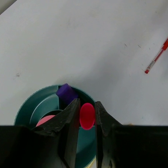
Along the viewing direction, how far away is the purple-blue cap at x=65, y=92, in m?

0.237m

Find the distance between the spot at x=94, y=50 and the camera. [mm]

373mm

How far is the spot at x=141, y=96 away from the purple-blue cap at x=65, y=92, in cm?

20.7cm

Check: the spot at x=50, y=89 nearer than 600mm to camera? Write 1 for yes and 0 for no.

1

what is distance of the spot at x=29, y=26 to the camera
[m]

0.380m

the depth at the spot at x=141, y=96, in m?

0.352m

